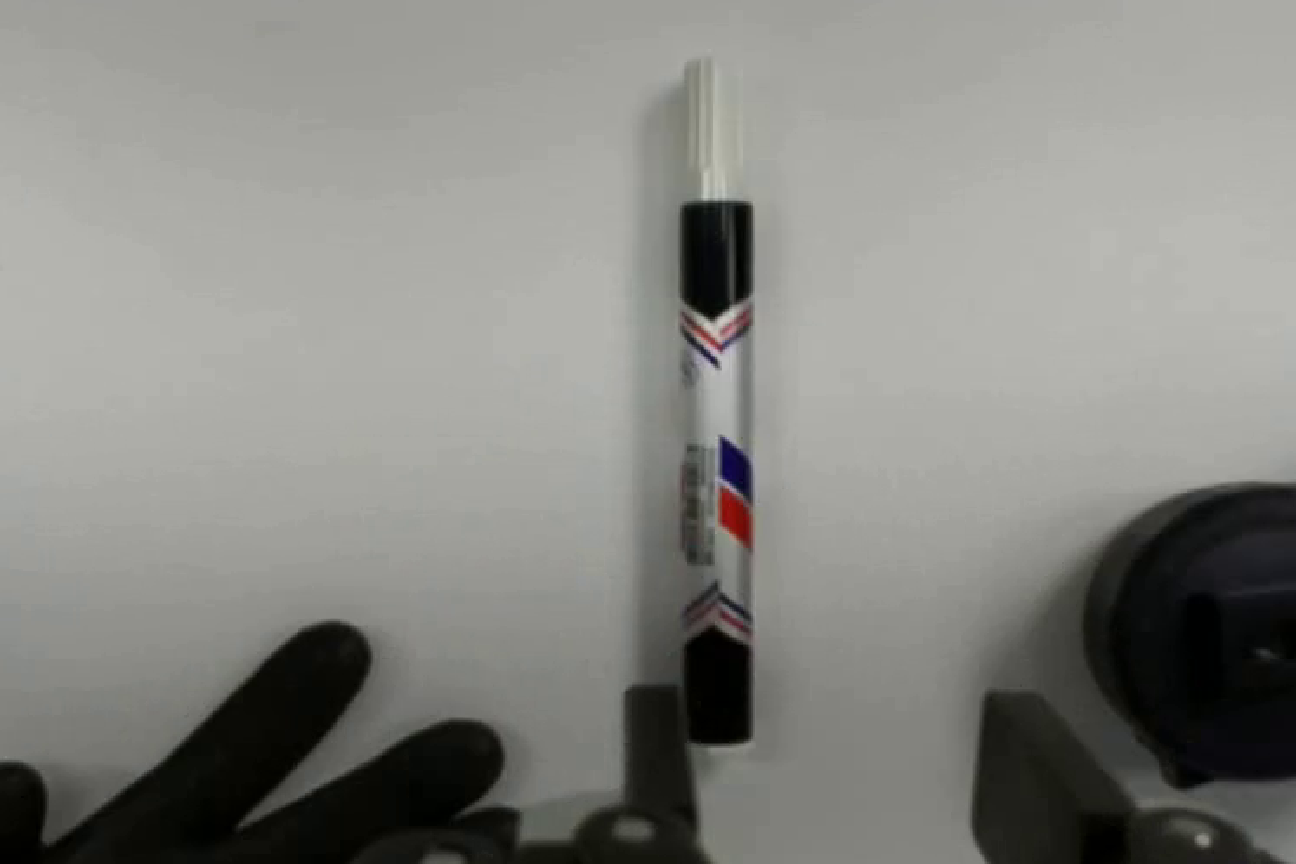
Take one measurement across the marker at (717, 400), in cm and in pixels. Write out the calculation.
Real span ≈ 14.0 cm
Endpoints: (717, 73), (717, 746)
Span in pixels = 746 − 73 = 673 px
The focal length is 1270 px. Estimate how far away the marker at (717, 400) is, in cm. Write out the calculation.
Depth = focal length × real span ÷ span in pixels = 1270 × 14.0 ÷ 673 = 26.4 cm
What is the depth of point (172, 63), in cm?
26.6
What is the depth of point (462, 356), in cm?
27.4
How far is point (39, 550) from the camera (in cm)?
28.9
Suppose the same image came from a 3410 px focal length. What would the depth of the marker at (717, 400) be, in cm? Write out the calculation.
Depth = focal length × real span ÷ span in pixels = 3410 × 14.0 ÷ 673 = 70.9 cm
